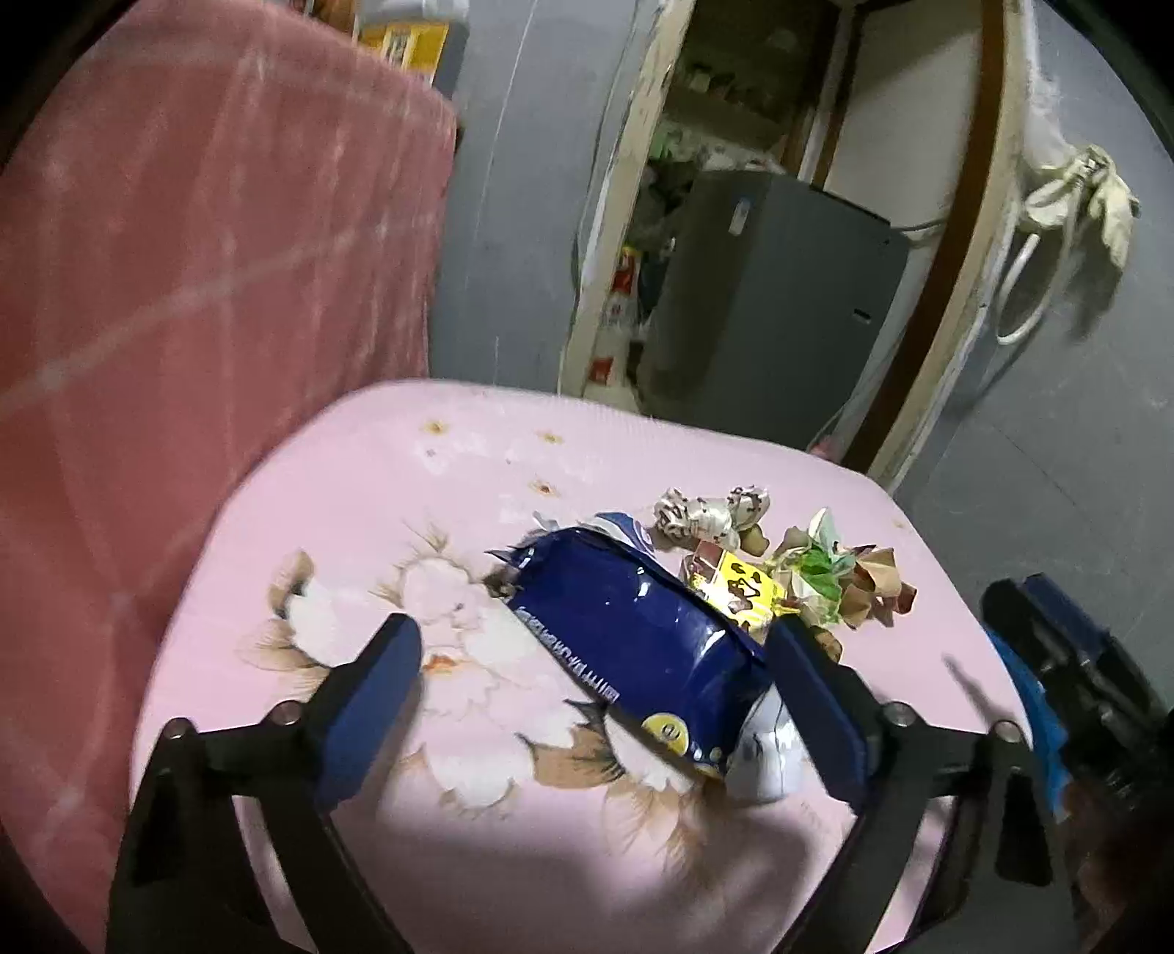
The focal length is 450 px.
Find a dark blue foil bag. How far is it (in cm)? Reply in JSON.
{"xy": [679, 671], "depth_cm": 12.7}
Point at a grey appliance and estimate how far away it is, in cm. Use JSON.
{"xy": [780, 282], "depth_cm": 91.0}
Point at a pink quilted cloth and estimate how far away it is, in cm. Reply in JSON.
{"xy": [511, 820], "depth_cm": 9.8}
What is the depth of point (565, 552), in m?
0.154
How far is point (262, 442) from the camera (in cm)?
21.4
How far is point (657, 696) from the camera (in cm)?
12.6
